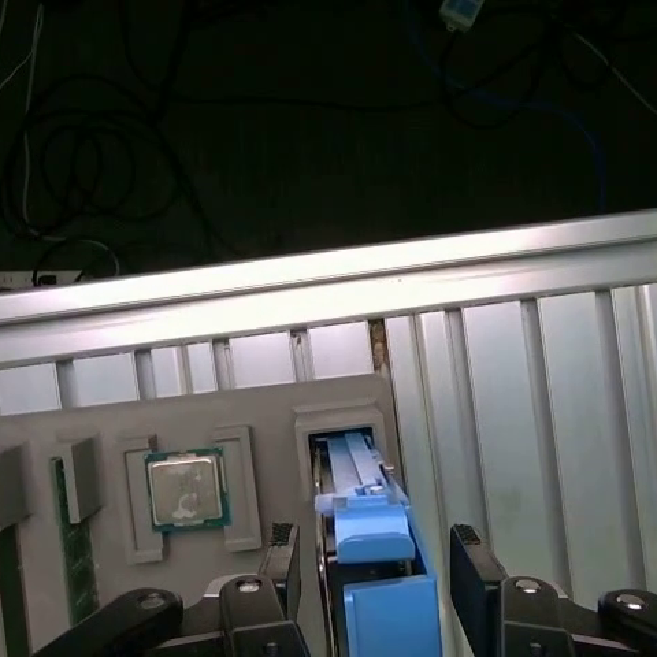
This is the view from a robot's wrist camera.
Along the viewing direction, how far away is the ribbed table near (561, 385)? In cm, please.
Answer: 28 cm
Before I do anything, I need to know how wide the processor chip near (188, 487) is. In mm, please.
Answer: 35 mm
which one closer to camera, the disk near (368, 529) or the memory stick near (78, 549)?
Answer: the disk
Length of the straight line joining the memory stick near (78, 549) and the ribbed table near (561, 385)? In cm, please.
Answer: 25 cm
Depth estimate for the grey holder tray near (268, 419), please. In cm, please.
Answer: 26 cm
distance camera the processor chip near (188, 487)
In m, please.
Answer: 0.25 m
